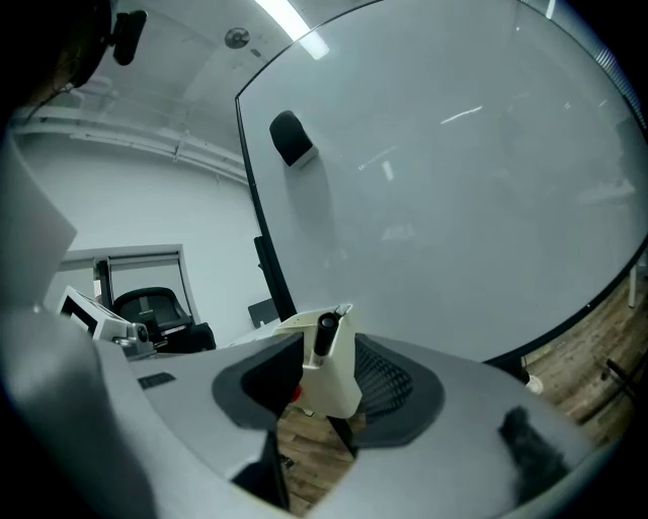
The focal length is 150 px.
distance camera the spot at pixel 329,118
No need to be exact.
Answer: 20 centimetres.
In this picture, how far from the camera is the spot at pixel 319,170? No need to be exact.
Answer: 22 centimetres.
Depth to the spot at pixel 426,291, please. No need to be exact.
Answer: 16 centimetres.
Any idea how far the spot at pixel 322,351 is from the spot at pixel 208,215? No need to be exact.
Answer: 206 centimetres.
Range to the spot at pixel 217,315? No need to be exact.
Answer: 126 centimetres.
